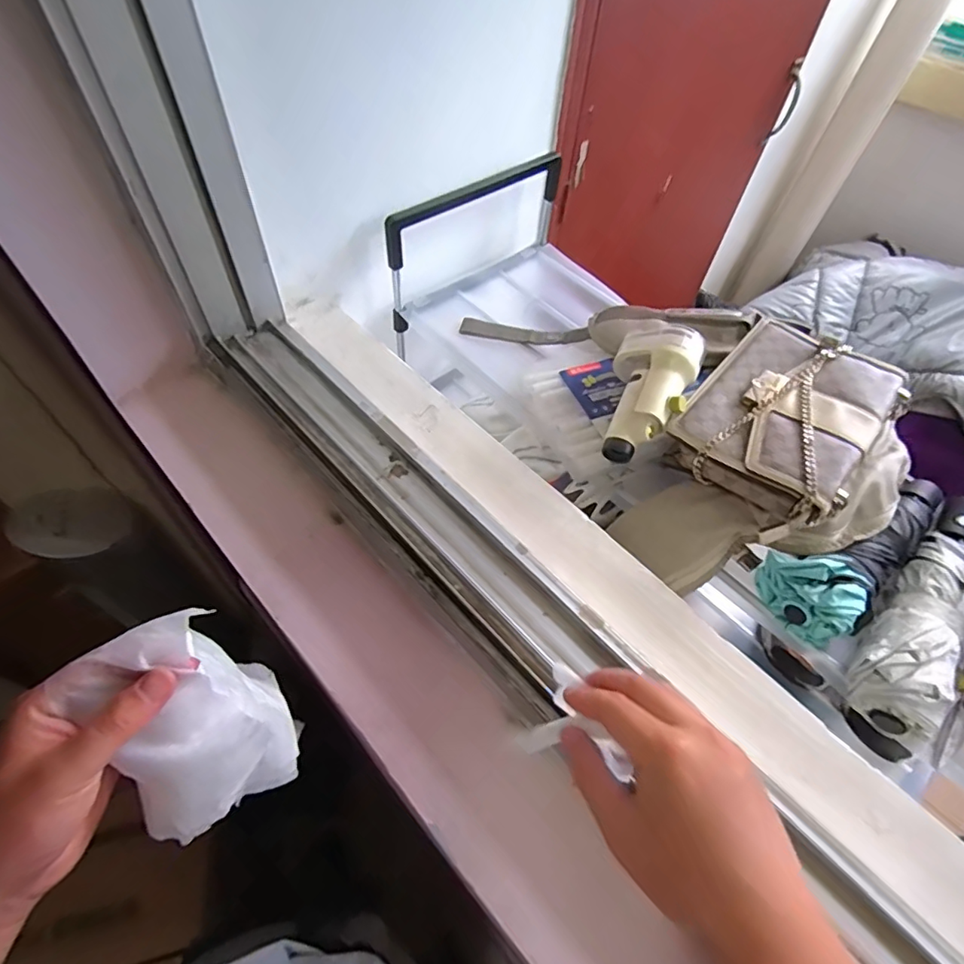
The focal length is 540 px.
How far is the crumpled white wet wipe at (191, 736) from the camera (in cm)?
32.0
